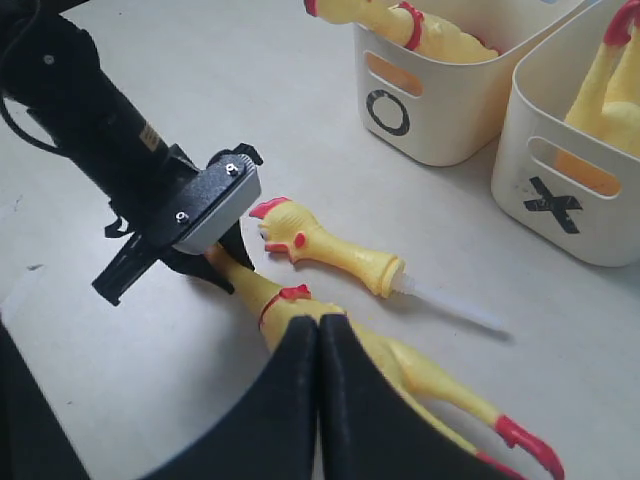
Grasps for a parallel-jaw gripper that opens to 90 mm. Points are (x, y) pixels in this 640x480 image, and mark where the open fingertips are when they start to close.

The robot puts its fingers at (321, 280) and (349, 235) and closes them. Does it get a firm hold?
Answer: Yes

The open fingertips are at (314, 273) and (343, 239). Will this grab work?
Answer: Yes

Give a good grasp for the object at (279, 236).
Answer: [[319, 278], [347, 236]]

